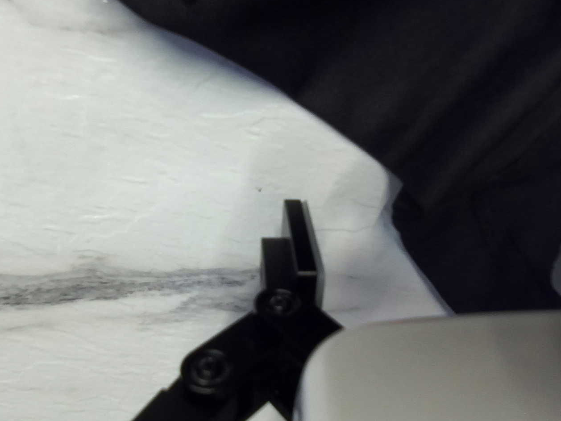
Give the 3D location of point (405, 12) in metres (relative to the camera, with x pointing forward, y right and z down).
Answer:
(0.155, 0.040, -0.063)

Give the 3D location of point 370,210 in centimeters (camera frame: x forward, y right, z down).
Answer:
(18.9, 3.5, 0.0)

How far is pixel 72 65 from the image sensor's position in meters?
0.143

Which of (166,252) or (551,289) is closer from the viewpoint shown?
(166,252)

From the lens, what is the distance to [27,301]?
7.27 inches

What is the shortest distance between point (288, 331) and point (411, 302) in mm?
135

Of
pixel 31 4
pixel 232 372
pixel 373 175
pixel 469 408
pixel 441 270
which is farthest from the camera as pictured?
pixel 441 270

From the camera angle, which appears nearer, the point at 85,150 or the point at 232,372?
the point at 232,372

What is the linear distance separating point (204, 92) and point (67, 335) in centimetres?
12.2

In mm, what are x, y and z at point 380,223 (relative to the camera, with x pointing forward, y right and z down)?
(193, 40, 5)

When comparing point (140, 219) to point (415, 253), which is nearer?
point (140, 219)

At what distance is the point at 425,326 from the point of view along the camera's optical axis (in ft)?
0.259

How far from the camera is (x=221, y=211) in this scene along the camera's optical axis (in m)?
0.180

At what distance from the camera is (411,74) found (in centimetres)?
16.7

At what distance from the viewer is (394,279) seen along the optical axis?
209mm

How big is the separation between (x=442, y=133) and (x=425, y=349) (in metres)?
0.117

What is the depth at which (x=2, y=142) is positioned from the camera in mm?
152

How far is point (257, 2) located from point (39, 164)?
0.091 meters

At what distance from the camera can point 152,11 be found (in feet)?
0.446

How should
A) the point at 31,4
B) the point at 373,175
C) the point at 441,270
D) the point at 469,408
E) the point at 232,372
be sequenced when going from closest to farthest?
the point at 469,408 < the point at 232,372 < the point at 31,4 < the point at 373,175 < the point at 441,270

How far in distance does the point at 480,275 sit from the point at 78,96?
6.97 inches

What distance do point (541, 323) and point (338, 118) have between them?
105mm

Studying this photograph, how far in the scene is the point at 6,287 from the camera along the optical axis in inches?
7.08
